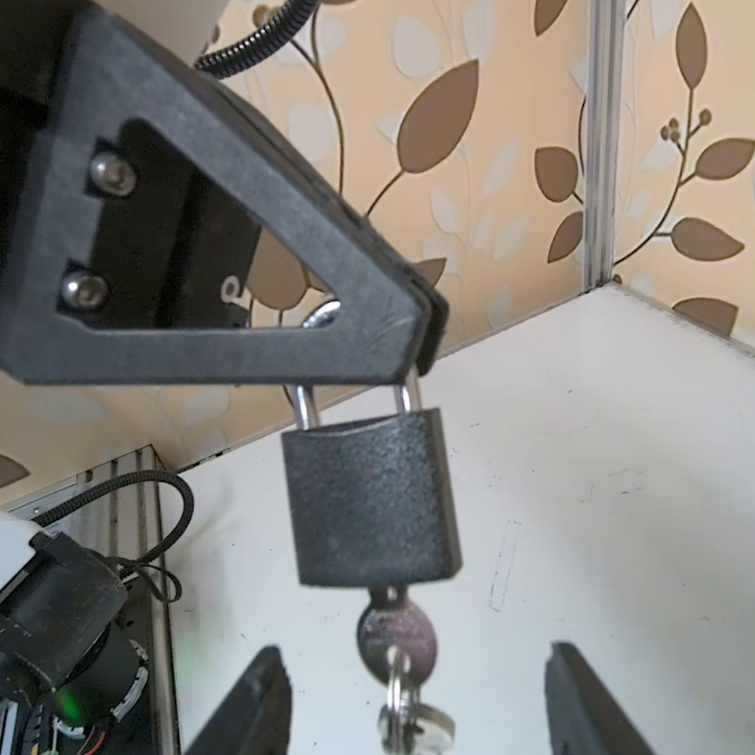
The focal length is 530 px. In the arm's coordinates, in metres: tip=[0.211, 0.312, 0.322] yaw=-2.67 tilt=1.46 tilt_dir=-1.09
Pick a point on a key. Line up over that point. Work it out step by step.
Key: at (395, 636)
Where the gripper would land: (414, 680)
Error right in the picture ≈ -0.004 m
Error up in the picture ≈ 0.006 m
Picture right, in the arm's axes = (cos(yaw), sin(yaw)) = (cos(-2.67), sin(-2.67)) = (-0.891, -0.454)
Picture up, in the arm's axes = (-sin(yaw), cos(yaw)) = (0.454, -0.891)
Move = error right × picture right + error up × picture up = -0.004 × (-0.891, -0.454) + 0.006 × (0.454, -0.891) = (0.006, -0.004) m
Goal = tip + move = (0.211, 0.312) + (0.006, -0.004) = (0.217, 0.308) m
Distance to move = √(0.006² + (-0.004)²) = 0.007 m
Already lined up (within 0.02 m)? 0.007 < 0.02, so yes
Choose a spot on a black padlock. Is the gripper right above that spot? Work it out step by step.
Black padlock: at (368, 498)
Where the gripper would land: (414, 680)
Error right in the picture ≈ -0.004 m
Error up in the picture ≈ 0.016 m
Picture right, in the arm's axes = (cos(yaw), sin(yaw)) = (cos(-2.67), sin(-2.67)) = (-0.891, -0.454)
Picture up, in the arm's axes = (-sin(yaw), cos(yaw)) = (0.454, -0.891)
Move = error right × picture right + error up × picture up = -0.004 × (-0.891, -0.454) + 0.016 × (0.454, -0.891) = (0.011, -0.012) m
Goal = tip + move = (0.211, 0.312) + (0.011, -0.012) = (0.222, 0.300) m
Distance to move = √(0.011² + (-0.012)²) = 0.016 m
Lined up (within 0.02 m)? 0.016 < 0.02, so yes
